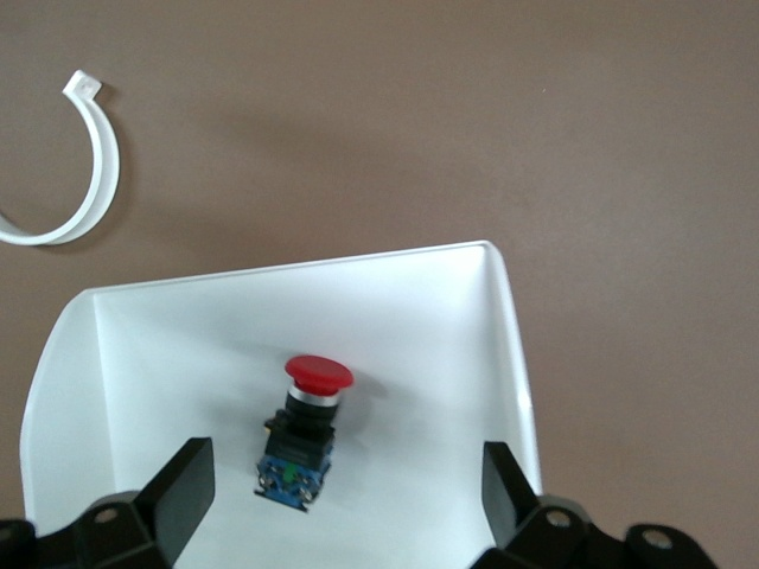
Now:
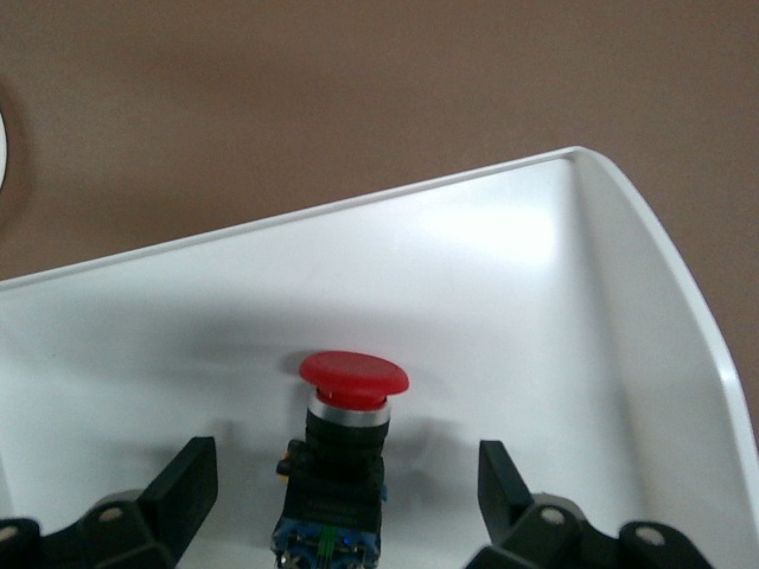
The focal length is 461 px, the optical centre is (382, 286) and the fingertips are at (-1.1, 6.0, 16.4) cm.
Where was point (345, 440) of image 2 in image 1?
[309, 413]
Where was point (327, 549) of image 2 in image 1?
[289, 477]
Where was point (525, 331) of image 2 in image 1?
[438, 359]
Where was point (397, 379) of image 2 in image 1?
[346, 378]
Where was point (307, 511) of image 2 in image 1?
[279, 452]
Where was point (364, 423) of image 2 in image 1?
[322, 404]
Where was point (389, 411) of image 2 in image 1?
[339, 397]
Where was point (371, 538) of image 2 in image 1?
[317, 475]
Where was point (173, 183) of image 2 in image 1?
[230, 212]
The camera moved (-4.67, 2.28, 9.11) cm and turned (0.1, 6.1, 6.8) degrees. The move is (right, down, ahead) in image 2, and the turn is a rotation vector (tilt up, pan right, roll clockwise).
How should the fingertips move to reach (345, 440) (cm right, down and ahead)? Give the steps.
Same point in image 1: (309, 413)
Lens distortion: small
With the camera's turn undone = (309, 413) rotated by (-0.1, -6.1, -6.8) degrees = (274, 427)
Disparity in x = 274 - 345 = -71 px
Pixels from centre = 274 - 382 = -108 px
Depth = (focal length * move right - pixels from centre * move ahead) / disparity = (461 * (-4.67) - (-108) * 9.11) / (-71) = (-2152.87 - (-983.88)) / (-71) = -1168.99 / (-71) = 16.5 cm
Right of the camera = (x - centre x) * depth / focal length = (345 - 382) * 16.5 / 461 = -1.3 cm
Down from the camera = (y - centre y) * depth / focal length = (440 - 286) * 16.5 / 461 = 5.5 cm
From the fingertips = (right, down, depth) - fingertips = (-1.3, 5.5, 16.5) - (-1.1, 6.0, 16.4) = (-0.2, -0.5, 0.1) cm
Would closing now pinch that exact spot? yes
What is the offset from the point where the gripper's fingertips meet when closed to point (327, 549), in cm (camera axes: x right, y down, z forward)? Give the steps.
Same point in image 1: (289, 477)
Lens distortion: small
With the camera's turn undone = (289, 477) rotated by (-0.1, -6.1, -6.8) degrees = (261, 496)
Disparity in x = 261 - 327 = -66 px
Pixels from centre = 261 - 382 = -121 px
Depth = (focal length * move right - pixels from centre * move ahead) / disparity = (461 * (-4.67) - (-121) * 9.11) / (-66) = (-2152.87 - (-1102.31)) / (-66) = -1050.56 / (-66) = 15.9 cm
Right of the camera = (x - centre x) * depth / focal length = (327 - 382) * 15.9 / 461 = -1.9 cm
Down from the camera = (y - centre y) * depth / focal length = (549 - 286) * 15.9 / 461 = 9.1 cm
From the fingertips = (right, down, depth) - fingertips = (-1.9, 9.1, 15.9) - (-1.1, 6.0, 16.4) = (-0.8, 3.1, -0.5) cm
Would closing now pinch that exact spot? no
